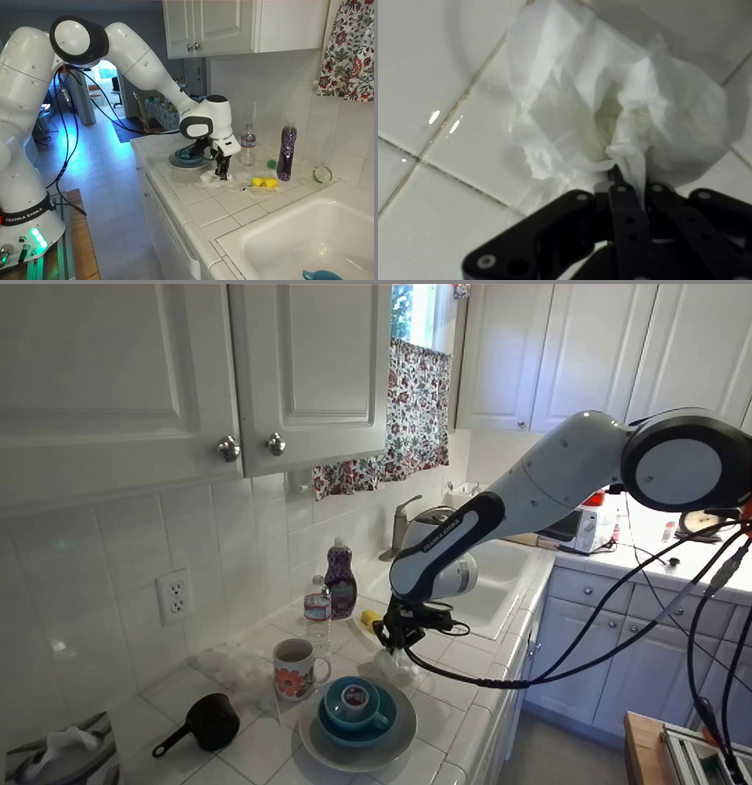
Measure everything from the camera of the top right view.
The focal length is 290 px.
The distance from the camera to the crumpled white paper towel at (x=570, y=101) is 5.6 inches.
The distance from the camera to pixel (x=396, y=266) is 6.8 inches.
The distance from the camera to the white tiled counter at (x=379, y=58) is 5.2 inches.
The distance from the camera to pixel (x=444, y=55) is 5.4 inches.
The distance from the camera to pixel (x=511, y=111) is 5.9 inches.
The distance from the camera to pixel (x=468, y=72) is 5.5 inches.
